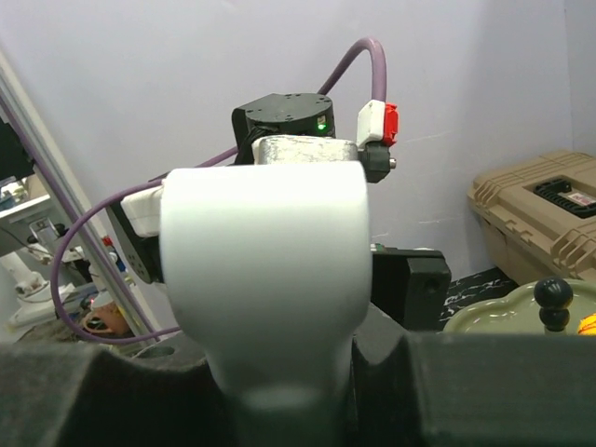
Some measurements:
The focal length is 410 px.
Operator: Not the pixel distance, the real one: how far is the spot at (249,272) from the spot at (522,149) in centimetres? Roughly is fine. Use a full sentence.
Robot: Going straight from the spot at (249,272) to the spot at (522,149) covers 93 cm.
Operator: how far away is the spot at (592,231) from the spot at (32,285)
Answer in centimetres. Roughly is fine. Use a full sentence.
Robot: The distance separating the spot at (32,285) and the spot at (592,231) is roughly 162 cm.
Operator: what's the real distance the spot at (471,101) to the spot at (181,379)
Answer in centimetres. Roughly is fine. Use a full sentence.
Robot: As the crow flies, the spot at (471,101) to the spot at (181,379) is 87 cm.
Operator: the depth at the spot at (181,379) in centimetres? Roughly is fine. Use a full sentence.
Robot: Seen from the camera, the spot at (181,379) lies at a depth of 6 cm.
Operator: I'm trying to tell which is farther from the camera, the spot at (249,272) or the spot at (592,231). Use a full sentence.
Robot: Depth comparison of the spot at (249,272) and the spot at (592,231): the farther is the spot at (592,231).
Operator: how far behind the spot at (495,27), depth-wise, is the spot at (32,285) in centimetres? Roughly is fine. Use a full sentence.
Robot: Along the optical axis, the spot at (32,285) is offset behind the spot at (495,27) by 68 cm.
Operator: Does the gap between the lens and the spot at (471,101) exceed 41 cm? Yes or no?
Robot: yes
